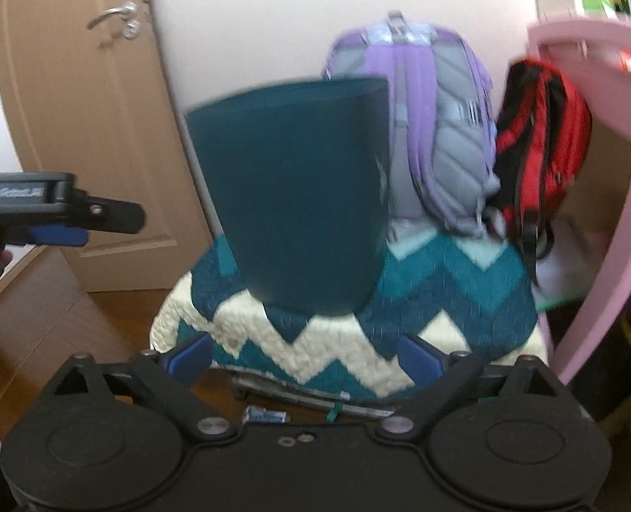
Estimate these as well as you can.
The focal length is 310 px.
[request] How far away does point (x=114, y=346) sit from the point where this was shot?
A: 18 inches
B: 36 inches
[reply] B
[request] Guess how far point (x=314, y=146) is from the lens.
A: 11 inches
B: 5 inches
[reply] A
[request] How far back from the lens is point (x=475, y=206)?
A: 75 inches
B: 146 inches
C: 20 inches
D: 39 inches
[reply] C
[request] For this image, determine the depth of point (x=129, y=177).
A: 70 inches
B: 34 inches
C: 145 inches
D: 301 inches
[reply] B
